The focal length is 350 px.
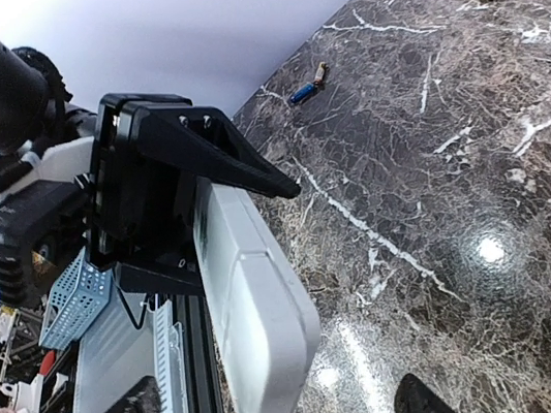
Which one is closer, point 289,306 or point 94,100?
point 289,306

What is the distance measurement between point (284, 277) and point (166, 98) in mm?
130

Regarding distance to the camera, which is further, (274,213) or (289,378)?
(274,213)

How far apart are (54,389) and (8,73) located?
853 millimetres

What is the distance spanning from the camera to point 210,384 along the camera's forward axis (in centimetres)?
33.9

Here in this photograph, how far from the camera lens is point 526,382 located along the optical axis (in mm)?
148

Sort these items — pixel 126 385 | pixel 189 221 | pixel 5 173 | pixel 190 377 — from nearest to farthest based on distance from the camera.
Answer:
pixel 5 173 → pixel 189 221 → pixel 190 377 → pixel 126 385

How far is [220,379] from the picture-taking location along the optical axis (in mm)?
331

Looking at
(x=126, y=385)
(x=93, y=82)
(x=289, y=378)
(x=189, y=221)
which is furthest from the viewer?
(x=93, y=82)

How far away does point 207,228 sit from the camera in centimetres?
15.8

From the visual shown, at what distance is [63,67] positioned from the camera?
1.826 ft

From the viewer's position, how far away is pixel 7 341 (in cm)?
232.4

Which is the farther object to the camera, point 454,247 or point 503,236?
point 454,247

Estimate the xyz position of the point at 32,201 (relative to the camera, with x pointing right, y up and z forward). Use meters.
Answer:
(-0.090, 0.002, 0.110)

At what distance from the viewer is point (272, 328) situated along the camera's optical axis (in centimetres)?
8.2

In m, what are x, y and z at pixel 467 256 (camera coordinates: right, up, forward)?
(0.131, -0.034, 0.216)

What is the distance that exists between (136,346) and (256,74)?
523 mm

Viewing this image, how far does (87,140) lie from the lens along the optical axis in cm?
16.1

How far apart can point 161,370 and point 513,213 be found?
1.404 feet

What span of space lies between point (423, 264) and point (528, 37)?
0.240 m

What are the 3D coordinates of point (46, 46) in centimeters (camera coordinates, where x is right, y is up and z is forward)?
(-43.0, 30.3, 52.4)

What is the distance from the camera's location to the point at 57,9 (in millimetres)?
491

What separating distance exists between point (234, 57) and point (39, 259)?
0.588 metres
